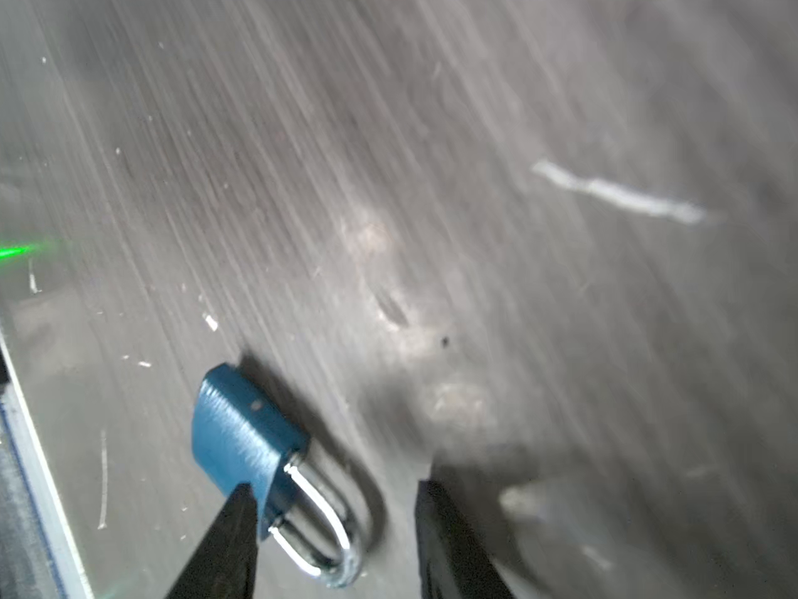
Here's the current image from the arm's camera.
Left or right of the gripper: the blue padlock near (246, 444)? left
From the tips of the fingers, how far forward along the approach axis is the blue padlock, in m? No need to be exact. 0.02 m
